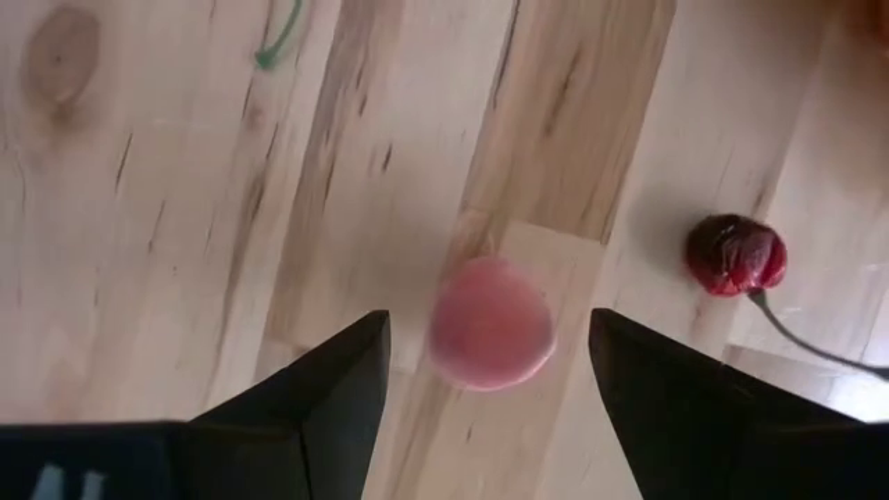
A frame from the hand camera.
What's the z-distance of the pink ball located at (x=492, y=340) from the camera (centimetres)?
The estimated depth of the pink ball located at (x=492, y=340) from the camera is 11.6cm.

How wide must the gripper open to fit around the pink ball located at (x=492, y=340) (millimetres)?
The physical width of the pink ball located at (x=492, y=340) comes out to 34mm.

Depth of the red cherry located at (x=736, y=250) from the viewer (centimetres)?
Looking through the camera, the red cherry located at (x=736, y=250) is about 11.8cm away.

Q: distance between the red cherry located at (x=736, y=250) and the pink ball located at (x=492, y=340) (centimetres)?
The distance of the red cherry located at (x=736, y=250) from the pink ball located at (x=492, y=340) is about 6.9cm.

